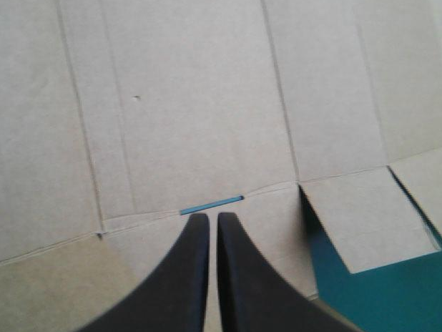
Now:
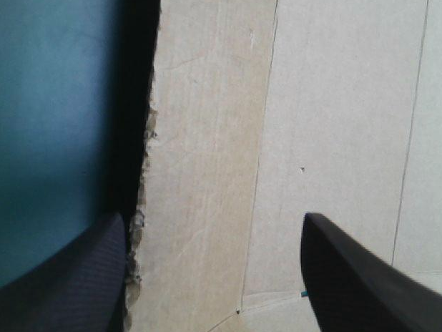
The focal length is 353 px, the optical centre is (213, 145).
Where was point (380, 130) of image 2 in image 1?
[224, 46]
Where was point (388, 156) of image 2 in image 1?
[245, 68]
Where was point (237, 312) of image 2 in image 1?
[99, 235]
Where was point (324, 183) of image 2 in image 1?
[170, 106]
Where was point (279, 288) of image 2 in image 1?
[147, 209]
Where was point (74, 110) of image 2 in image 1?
out of view
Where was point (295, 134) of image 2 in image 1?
[116, 67]
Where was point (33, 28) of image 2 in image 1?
out of view
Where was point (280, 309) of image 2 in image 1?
[154, 228]
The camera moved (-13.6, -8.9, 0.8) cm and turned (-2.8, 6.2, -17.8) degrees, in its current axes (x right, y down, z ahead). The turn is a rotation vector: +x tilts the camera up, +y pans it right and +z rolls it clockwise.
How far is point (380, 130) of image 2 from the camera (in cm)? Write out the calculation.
Same point in image 1: (224, 46)
Lens distortion: small
Without the rotation = (224, 46) rotated by (2.8, -6.2, 17.8) degrees = (219, 30)
Shift in x = 219 - 380 = -161 px
Pixels from centre = 219 - 213 = 6 px
Depth = (focal length * move right - pixels from centre * move ahead) / shift = (353 * (-13.6) - 6 * 0.8) / (-161) = (-4800.8 - 4.8) / (-161) = -4805.6 / (-161) = 29.8 cm
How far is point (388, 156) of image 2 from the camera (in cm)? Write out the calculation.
Same point in image 1: (245, 68)
Lens distortion: small
Without the rotation = (245, 68) rotated by (2.8, -6.2, 17.8) degrees = (232, 58)
Shift in x = 232 - 388 = -156 px
Pixels from centre = 232 - 213 = 19 px
Depth = (focal length * move right - pixels from centre * move ahead) / shift = (353 * (-13.6) - 19 * 0.8) / (-156) = (-4800.8 - 15.2) / (-156) = -4816 / (-156) = 30.9 cm
